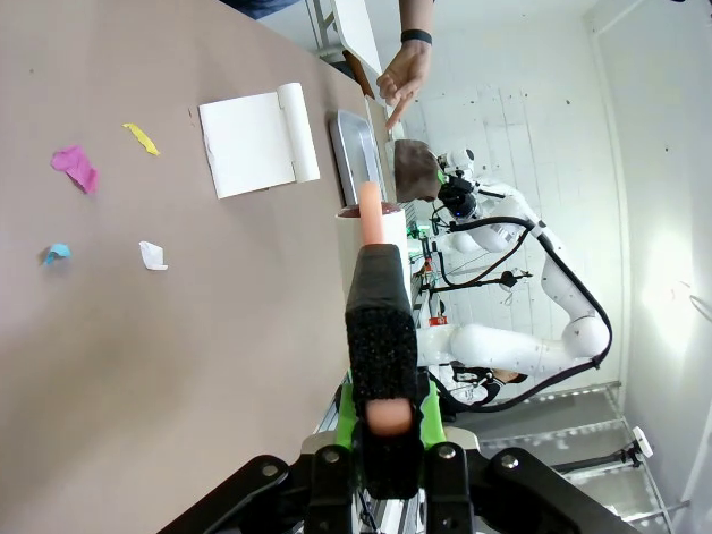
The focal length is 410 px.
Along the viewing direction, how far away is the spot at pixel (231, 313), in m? 0.405 metres
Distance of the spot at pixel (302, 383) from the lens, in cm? 52.9 centimetres
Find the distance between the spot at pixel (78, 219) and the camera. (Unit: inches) 9.4 inches
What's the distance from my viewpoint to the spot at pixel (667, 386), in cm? 253.4 centimetres
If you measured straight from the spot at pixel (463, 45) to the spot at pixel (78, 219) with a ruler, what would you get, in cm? 392.7 centimetres
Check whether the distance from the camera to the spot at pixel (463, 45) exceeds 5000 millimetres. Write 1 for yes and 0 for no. 0
